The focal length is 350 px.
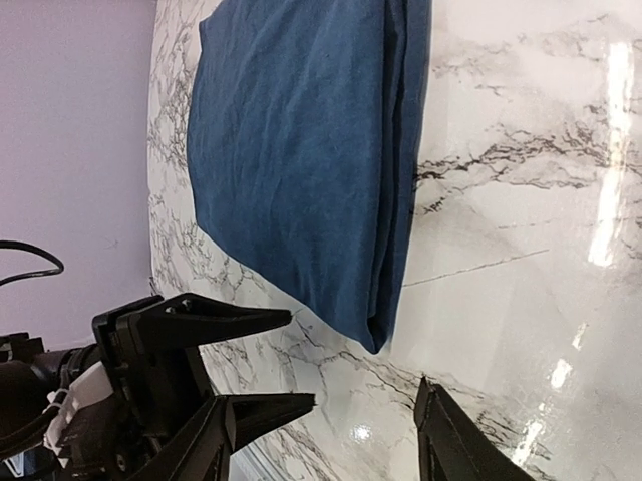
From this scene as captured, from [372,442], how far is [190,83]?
0.44 metres

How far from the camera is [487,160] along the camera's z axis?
11.9cm

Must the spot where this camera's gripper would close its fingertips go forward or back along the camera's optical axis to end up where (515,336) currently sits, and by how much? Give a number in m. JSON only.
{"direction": "forward", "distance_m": 0.022}

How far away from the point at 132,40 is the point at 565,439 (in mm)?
957

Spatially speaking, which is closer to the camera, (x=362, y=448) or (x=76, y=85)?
(x=362, y=448)

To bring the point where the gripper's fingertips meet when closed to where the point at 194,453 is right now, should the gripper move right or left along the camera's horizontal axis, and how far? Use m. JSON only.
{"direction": "left", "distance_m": 0.030}

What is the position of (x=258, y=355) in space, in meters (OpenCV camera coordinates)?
(-0.051, 0.109, 0.308)

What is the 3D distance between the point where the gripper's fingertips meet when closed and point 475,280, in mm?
82

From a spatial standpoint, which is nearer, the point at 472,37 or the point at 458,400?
the point at 472,37

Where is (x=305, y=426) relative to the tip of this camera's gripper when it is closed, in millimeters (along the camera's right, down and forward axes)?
(-7, 102, 160)

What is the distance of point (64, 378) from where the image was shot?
16.4cm

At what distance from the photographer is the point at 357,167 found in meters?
0.15

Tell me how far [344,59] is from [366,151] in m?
0.04

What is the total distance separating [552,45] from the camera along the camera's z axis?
0.290ft

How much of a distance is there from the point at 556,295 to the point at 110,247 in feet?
2.83

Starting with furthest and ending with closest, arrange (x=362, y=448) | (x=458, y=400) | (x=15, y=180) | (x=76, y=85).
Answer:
(x=76, y=85) > (x=15, y=180) > (x=362, y=448) > (x=458, y=400)

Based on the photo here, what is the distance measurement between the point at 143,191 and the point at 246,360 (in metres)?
0.59

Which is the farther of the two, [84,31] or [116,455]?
[84,31]

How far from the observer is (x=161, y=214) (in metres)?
0.61

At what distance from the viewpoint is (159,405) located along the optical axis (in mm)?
153

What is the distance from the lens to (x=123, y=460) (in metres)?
0.10

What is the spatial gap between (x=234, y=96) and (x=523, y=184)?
20.3cm

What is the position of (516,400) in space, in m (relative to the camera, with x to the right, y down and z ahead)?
(0.083, 0.066, 0.114)

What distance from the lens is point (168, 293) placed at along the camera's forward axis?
2.089 feet

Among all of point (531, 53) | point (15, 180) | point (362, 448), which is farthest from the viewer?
point (15, 180)

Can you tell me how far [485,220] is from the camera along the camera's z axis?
123 mm

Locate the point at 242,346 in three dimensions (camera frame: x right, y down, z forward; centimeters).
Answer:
(-7.3, 11.1, 34.0)
